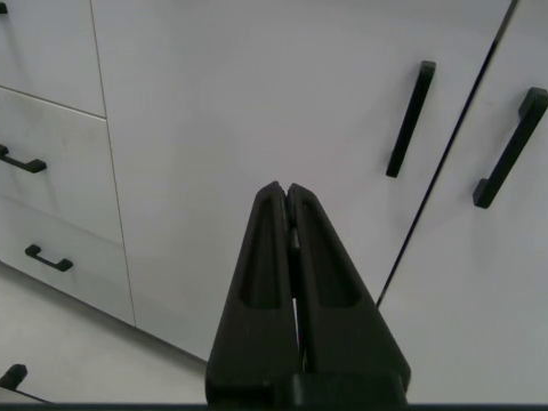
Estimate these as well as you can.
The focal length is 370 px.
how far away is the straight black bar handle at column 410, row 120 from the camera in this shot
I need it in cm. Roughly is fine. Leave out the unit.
31
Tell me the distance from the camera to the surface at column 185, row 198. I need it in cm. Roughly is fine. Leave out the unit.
49
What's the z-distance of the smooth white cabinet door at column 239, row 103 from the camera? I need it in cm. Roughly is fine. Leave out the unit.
40
